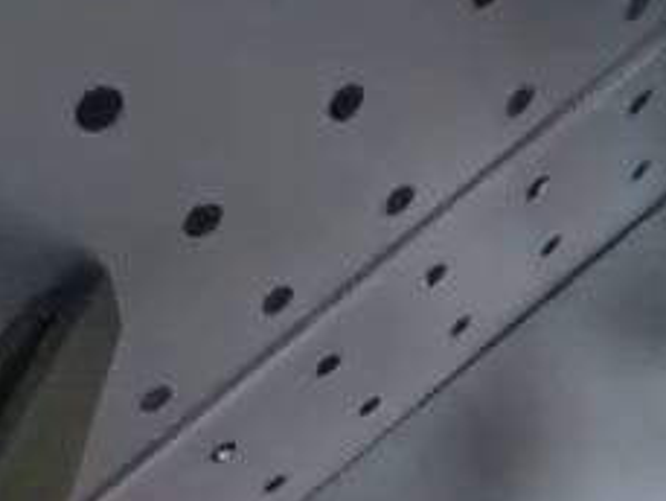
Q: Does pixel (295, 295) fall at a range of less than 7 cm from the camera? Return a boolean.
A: false
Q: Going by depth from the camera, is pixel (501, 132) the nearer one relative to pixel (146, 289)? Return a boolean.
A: false
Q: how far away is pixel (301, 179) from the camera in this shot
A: 14.1 cm
